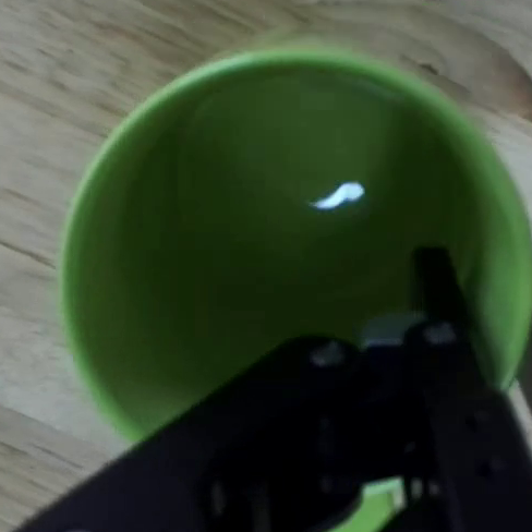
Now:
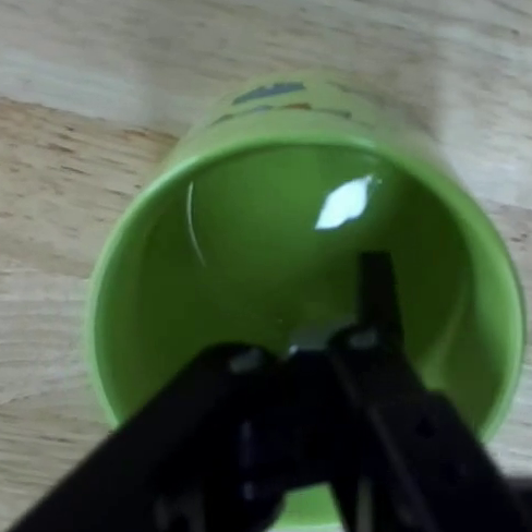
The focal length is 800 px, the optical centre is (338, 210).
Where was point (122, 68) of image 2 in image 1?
out of view
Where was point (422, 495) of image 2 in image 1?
on the gripper
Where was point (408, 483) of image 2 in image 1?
on the gripper
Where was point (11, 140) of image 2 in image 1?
out of view
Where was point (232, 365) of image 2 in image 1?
on the gripper
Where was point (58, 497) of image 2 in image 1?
on the gripper
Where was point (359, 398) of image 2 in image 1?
on the gripper
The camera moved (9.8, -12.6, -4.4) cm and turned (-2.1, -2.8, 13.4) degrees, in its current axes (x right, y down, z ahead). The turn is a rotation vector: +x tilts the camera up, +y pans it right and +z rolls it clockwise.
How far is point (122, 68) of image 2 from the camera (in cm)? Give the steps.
Match in image 1: out of view, so can't triangulate
Estimated depth: about 23.0 cm
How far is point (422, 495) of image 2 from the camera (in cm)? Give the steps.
Match in image 1: it moves with the camera, so can't triangulate
Estimated depth: about 8.5 cm
